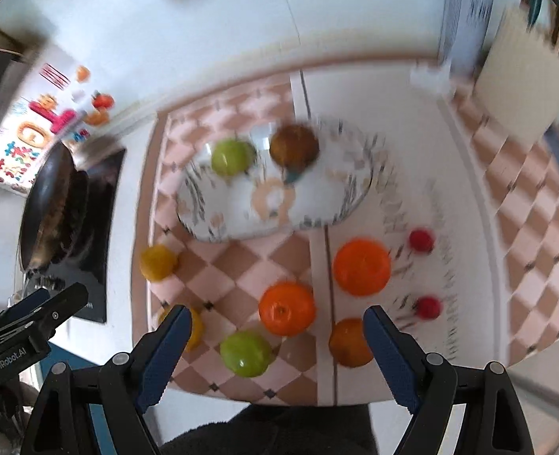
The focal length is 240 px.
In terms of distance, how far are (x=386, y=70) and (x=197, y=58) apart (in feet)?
1.146

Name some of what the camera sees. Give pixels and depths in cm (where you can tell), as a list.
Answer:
- cream utensil holder (523, 91)
- checkered mat (231, 265): 32.4 cm
- spray can (464, 16)

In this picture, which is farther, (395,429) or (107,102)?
(395,429)

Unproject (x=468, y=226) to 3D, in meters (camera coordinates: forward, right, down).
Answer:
(0.248, 0.246, -0.005)

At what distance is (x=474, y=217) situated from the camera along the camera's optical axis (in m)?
0.248

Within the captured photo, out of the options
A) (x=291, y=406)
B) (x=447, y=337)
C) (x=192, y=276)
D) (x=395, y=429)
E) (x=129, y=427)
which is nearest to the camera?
(x=129, y=427)

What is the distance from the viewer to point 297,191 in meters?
0.318

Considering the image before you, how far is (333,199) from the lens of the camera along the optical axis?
298mm

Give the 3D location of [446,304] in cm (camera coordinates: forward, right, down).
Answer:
(23.4, 20.2, 8.9)

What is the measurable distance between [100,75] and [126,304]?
18.49 inches

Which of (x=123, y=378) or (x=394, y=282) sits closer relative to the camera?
(x=123, y=378)

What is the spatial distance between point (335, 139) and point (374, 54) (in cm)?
24.3

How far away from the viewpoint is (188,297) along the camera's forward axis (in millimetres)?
330

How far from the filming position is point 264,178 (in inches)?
13.29

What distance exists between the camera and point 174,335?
0.091m

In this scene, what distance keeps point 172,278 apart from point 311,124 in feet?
1.011

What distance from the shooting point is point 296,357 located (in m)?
0.268

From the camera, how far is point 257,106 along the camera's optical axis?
391 millimetres
